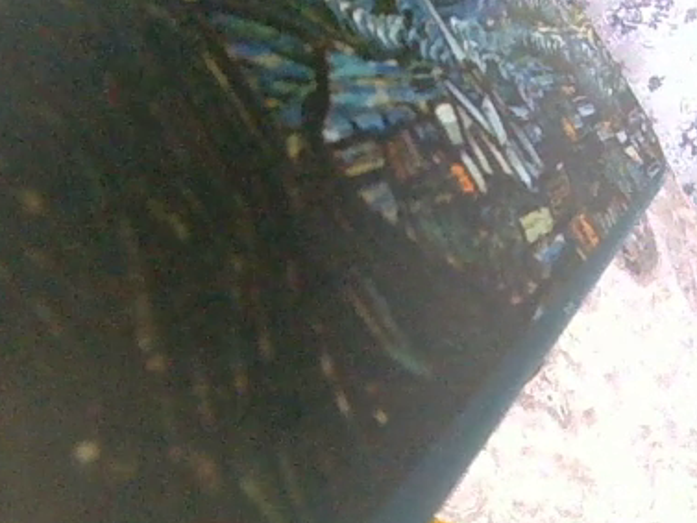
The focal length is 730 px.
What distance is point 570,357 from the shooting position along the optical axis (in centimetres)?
24.8

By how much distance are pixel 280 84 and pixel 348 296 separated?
0.069 ft

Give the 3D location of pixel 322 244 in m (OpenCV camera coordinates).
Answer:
(-0.002, -0.001, 0.065)

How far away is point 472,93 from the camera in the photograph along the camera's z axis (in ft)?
0.309

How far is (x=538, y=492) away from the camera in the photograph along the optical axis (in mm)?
192

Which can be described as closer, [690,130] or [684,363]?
[684,363]

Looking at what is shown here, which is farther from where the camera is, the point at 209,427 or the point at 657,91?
the point at 657,91

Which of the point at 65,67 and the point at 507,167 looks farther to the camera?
the point at 507,167

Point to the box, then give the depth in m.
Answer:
(280, 111), 0.067 m

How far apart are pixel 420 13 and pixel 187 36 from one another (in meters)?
0.041

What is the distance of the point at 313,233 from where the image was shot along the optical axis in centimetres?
6.4

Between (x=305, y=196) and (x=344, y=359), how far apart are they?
0.050ft

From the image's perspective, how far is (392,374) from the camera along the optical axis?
6.4cm

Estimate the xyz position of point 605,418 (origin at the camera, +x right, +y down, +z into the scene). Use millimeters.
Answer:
(87, 53, 246)

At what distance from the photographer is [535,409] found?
0.212 meters

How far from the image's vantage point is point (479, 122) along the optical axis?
0.303 feet

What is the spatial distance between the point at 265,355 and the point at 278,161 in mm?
18

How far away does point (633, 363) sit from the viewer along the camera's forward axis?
0.290 meters
